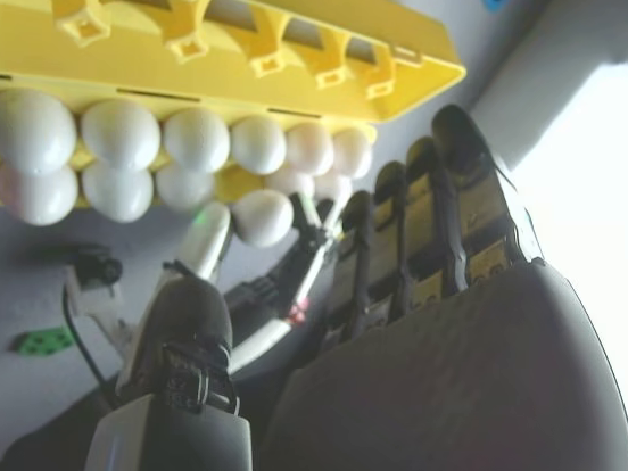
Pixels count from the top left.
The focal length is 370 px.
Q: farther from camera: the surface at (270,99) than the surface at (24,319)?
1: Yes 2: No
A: 2: No
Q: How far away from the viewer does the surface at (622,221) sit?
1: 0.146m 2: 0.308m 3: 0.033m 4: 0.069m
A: 2: 0.308m
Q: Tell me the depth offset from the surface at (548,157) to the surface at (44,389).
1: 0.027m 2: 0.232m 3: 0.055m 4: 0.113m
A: 4: 0.113m
